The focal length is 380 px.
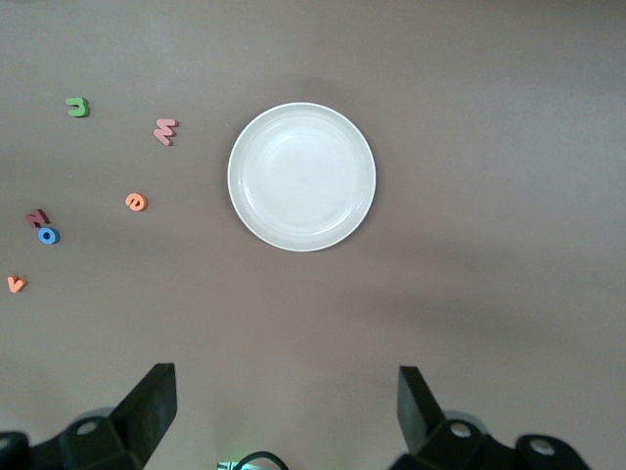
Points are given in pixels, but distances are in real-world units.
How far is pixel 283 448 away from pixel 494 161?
0.57 m

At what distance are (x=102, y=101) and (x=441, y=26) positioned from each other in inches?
18.01

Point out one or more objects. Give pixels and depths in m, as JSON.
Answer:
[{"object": "beige plate", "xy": [302, 175], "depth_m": 0.521}]

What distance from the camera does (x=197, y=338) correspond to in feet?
1.96

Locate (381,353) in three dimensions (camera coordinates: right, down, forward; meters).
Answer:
(0.104, 0.184, 0.592)

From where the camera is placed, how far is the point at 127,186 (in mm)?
538

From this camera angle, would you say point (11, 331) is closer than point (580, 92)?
No

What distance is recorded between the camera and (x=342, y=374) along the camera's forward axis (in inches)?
23.77

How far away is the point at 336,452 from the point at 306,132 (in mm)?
528

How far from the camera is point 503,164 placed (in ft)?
1.69

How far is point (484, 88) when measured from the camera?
492mm

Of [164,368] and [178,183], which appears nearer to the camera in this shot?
[164,368]

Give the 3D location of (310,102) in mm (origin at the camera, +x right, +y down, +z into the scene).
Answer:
(-7, -178, 502)

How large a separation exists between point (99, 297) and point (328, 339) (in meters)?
0.36

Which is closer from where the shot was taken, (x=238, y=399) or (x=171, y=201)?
(x=171, y=201)

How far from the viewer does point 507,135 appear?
1.662 feet

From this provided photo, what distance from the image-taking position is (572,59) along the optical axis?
1.578 feet

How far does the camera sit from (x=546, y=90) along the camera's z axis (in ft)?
1.61
